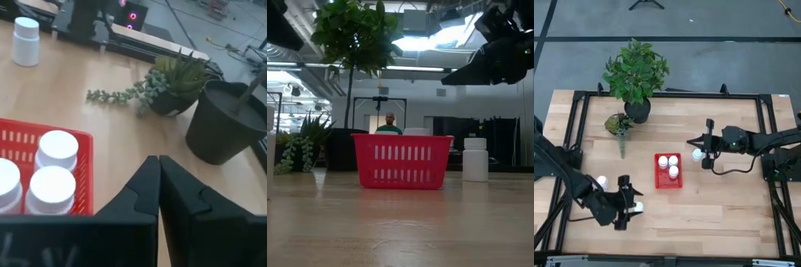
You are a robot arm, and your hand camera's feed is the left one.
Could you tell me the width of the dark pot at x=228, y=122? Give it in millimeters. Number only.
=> 136
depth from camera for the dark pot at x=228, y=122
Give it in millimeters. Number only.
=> 327
